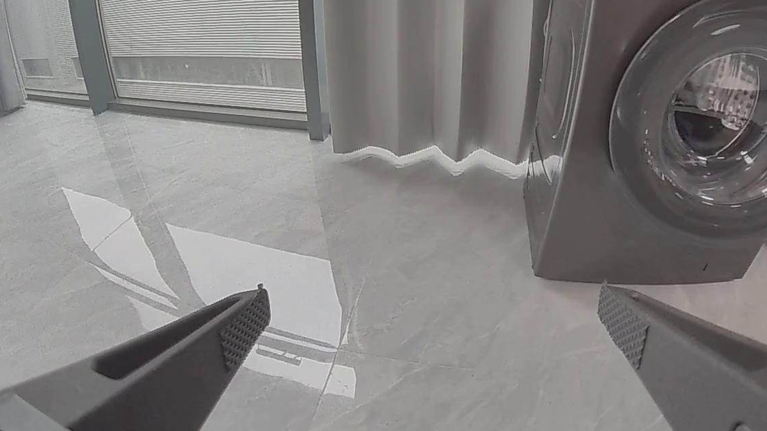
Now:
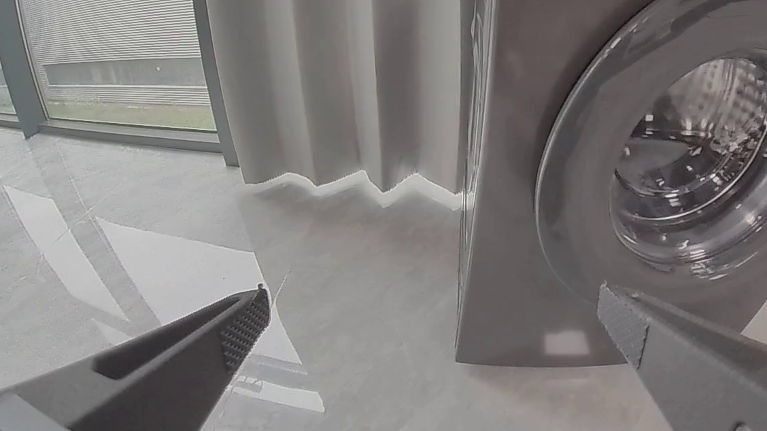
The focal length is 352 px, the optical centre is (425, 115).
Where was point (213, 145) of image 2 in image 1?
[299, 122]
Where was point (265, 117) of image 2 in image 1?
[358, 96]
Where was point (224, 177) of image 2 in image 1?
[310, 150]
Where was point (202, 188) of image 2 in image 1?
[287, 159]
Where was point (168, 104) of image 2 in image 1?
[252, 85]
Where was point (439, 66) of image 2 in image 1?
[511, 57]
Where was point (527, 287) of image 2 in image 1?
[597, 200]
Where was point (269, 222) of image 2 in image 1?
[361, 182]
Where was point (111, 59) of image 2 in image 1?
[196, 43]
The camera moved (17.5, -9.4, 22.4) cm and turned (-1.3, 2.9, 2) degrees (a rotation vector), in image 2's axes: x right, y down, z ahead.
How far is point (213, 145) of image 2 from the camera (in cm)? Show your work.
Same point in image 1: (299, 122)
Lens distortion: too large to triangulate
Estimated depth ≈ 125.4 cm
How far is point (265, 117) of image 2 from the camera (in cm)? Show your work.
Same point in image 1: (358, 96)
Lens distortion: too large to triangulate
Estimated depth ≈ 99.0 cm
